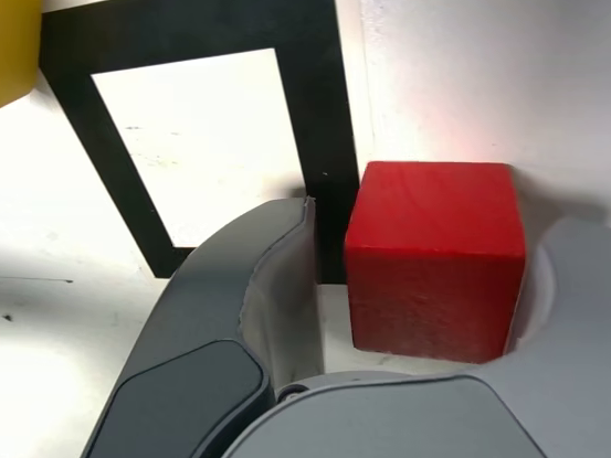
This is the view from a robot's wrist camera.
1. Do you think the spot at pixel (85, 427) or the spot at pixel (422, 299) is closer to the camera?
the spot at pixel (422, 299)
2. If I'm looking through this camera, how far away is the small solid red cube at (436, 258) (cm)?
9.5 centimeters
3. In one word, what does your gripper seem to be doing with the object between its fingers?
Grasping
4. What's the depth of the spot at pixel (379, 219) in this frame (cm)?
10.6 centimeters
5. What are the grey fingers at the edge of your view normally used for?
Gripping and holding objects
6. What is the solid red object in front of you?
A red cube
